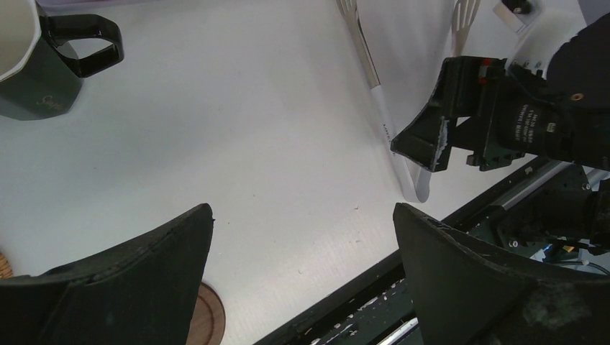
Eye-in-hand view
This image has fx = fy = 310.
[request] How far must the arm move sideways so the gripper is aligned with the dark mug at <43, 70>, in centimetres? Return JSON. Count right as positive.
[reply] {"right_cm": -16.4}
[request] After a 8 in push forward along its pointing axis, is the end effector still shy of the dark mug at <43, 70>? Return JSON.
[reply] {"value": false}
